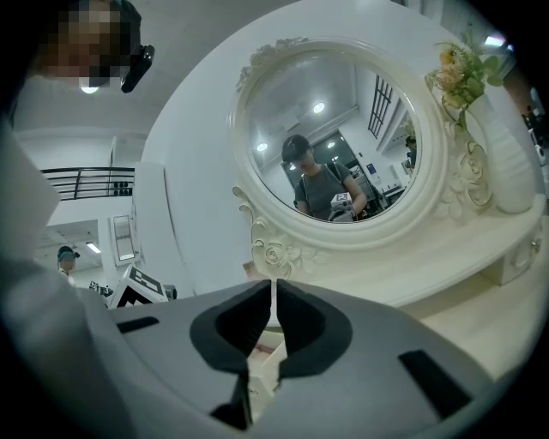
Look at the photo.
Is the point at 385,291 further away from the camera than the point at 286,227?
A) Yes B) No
B) No
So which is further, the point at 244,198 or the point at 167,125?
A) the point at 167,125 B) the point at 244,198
A) the point at 167,125
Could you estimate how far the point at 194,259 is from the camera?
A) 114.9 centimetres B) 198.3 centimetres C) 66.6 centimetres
C) 66.6 centimetres
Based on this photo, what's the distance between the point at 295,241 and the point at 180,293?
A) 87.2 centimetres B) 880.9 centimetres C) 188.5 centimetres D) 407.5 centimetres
A) 87.2 centimetres
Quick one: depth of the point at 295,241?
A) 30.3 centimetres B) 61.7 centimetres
A) 30.3 centimetres
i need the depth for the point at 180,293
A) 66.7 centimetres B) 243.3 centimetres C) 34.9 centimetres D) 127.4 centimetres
A) 66.7 centimetres
